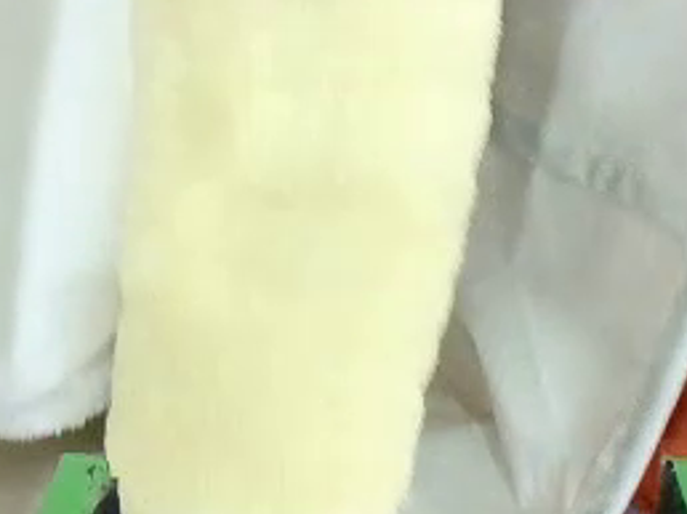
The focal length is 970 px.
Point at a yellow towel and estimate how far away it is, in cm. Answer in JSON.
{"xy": [328, 121], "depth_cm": 18.3}
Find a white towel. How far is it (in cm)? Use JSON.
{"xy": [35, 280], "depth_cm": 21.5}
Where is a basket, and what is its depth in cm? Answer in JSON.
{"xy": [645, 67], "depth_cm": 28.6}
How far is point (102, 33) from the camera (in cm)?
19.8
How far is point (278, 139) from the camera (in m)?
0.18
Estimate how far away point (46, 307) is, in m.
0.22
